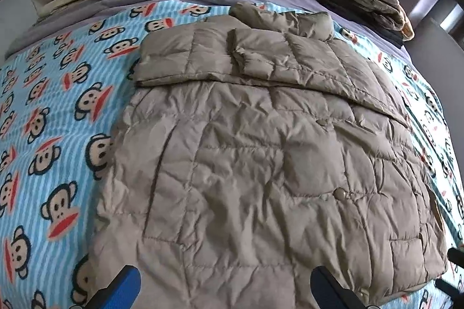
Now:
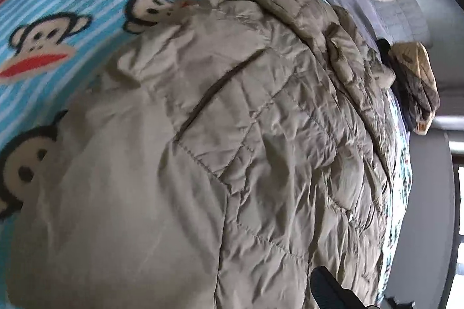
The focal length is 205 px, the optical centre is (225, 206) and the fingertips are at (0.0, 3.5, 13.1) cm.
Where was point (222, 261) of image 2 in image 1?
[189, 292]
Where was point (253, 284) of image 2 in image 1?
[223, 300]
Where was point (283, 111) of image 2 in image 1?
[208, 163]
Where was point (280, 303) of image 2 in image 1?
[256, 308]
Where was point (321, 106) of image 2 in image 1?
[239, 131]
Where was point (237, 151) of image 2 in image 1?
[183, 218]
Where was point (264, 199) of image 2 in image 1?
[213, 239]
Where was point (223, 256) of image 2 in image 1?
[189, 289]
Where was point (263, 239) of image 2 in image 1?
[221, 267]
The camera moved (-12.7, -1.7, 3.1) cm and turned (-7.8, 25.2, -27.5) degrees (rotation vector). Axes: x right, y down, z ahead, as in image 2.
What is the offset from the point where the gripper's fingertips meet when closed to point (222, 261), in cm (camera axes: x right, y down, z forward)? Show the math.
Same point in image 1: (189, 292)
Lens distortion: small
Corrected for the turn = (189, 292) rotated by (7.8, -25.2, 27.5) degrees = (49, 223)
Shift in x = 49 - 222 = -173 px
Pixels from centre = 49 - 225 = -176 px
Depth = (focal length × move right - pixels from centre × move ahead) / shift = (205 × (-12.7) - (-176) × 3.1) / (-173) = (-2603.5 - (-545.6)) / (-173) = -2057.9 / (-173) = 11.9 cm
Right of the camera = (x - centre x) × depth / focal length = (222 - 225) × 11.9 / 205 = -0.2 cm
Down from the camera = (y - centre y) × depth / focal length = (261 - 206) × 11.9 / 205 = 3.2 cm
From the fingertips = (right, down, depth) - fingertips = (-0.2, 3.2, 11.9) - (0.0, 3.5, 13.1) = (-0.2, -0.3, -1.2) cm
Between the fingers? yes
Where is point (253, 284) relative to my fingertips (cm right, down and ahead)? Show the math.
Same point in image 1: (223, 300)
Lens distortion: small
Corrected for the turn = (223, 300) rotated by (7.8, -25.2, 27.5) degrees = (89, 245)
Shift in x = 89 - 253 = -164 px
Pixels from centre = 89 - 225 = -136 px
Depth = (focal length × move right - pixels from centre × move ahead) / shift = (205 × (-12.7) - (-136) × 3.1) / (-164) = (-2603.5 - (-421.6)) / (-164) = -2181.9 / (-164) = 13.3 cm
Right of the camera ≈ 1.9 cm
Down from the camera ≈ 5.4 cm
From the fingertips = (right, down, depth) - fingertips = (1.9, 5.4, 13.3) - (0.0, 3.5, 13.1) = (1.9, 1.9, 0.2) cm
Between the fingers? no
